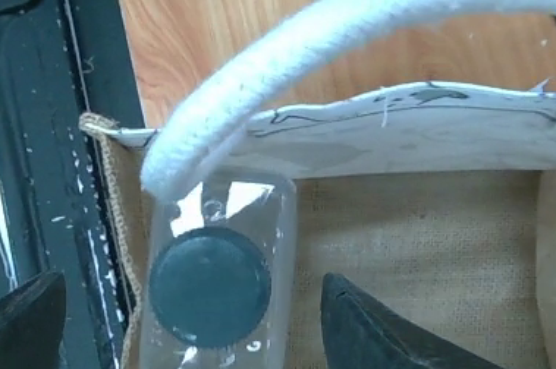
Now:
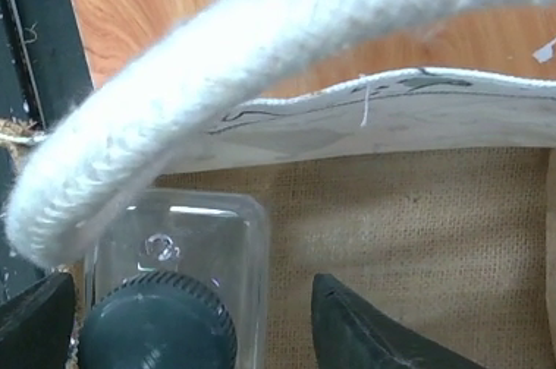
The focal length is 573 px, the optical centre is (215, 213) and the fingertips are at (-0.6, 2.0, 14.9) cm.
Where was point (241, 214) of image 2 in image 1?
[279, 188]
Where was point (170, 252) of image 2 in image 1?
[220, 215]
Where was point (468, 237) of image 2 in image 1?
[469, 250]
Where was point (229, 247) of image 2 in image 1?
[271, 211]
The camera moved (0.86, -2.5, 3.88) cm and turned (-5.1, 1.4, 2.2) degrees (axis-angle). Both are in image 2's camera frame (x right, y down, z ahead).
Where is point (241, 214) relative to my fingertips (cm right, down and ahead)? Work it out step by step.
In image 1: (279, 188)
Lens distortion: small
Corrected for the turn = (279, 188) rotated by (5.1, -1.4, -2.2) degrees = (263, 135)
Parallax in y = 135 - 214 = -79 px
Pixels from centre = 135 - 213 = -78 px
Depth = (focal length * move down - pixels from centre * move ahead) / parallax = (573 * (-2.5) - (-78) * 3.88) / (-79) = (-1432.5 - (-302.64)) / (-79) = -1129.86 / (-79) = 14.3 cm
Right of the camera = (x - centre x) * depth / focal length = (241 - 215) * 14.3 / 573 = 0.6 cm
Down from the camera = (y - centre y) * depth / focal length = (214 - 213) * 14.3 / 573 = 0.0 cm
Offset = (right, down, depth) - fingertips = (0.6, 0.0, 14.3) - (-0.6, 2.0, 14.9) = (1.2, -2.0, -0.6) cm
Between the fingers? maybe
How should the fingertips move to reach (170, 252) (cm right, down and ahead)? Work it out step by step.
In image 1: (220, 215)
Lens distortion: small
Corrected for the turn = (220, 215) rotated by (5.1, -1.4, -2.2) degrees = (205, 164)
Parallax in y = 164 - 252 = -88 px
Pixels from centre = 164 - 213 = -49 px
Depth = (focal length * move down - pixels from centre * move ahead) / parallax = (573 * (-2.5) - (-49) * 3.88) / (-88) = (-1432.5 - (-190.12)) / (-88) = -1242.38 / (-88) = 14.1 cm
Right of the camera = (x - centre x) * depth / focal length = (170 - 215) * 14.1 / 573 = -1.1 cm
Down from the camera = (y - centre y) * depth / focal length = (252 - 213) * 14.1 / 573 = 1.0 cm
Offset = (right, down, depth) - fingertips = (-1.1, 1.0, 14.1) - (-0.6, 2.0, 14.9) = (-0.5, -1.0, -0.8) cm
Between the fingers? maybe
